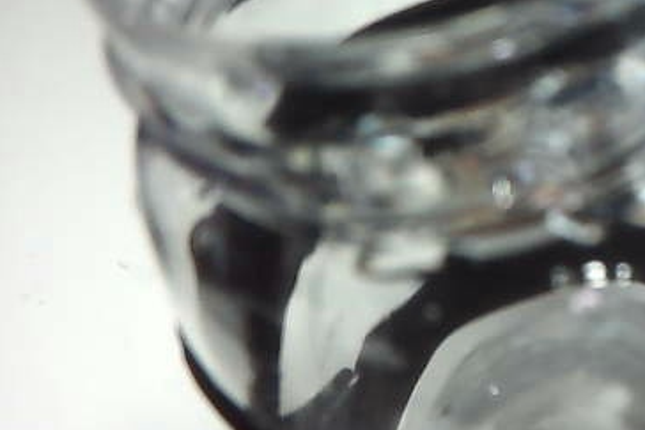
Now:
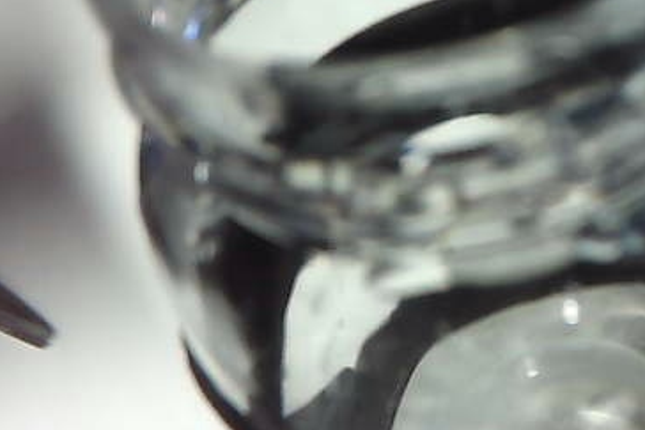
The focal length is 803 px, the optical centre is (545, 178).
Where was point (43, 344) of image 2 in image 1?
out of view
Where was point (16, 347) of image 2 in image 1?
out of view
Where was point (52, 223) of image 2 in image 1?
out of view
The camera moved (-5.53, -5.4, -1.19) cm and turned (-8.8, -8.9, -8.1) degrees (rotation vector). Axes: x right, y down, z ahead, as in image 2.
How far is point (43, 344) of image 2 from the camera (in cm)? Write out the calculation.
Same point in image 1: out of view, so can't triangulate
Depth by eye ≈ 29.6 cm
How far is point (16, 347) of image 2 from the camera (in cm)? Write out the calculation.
Same point in image 1: out of view, so can't triangulate
Depth by eye ≈ 29.9 cm
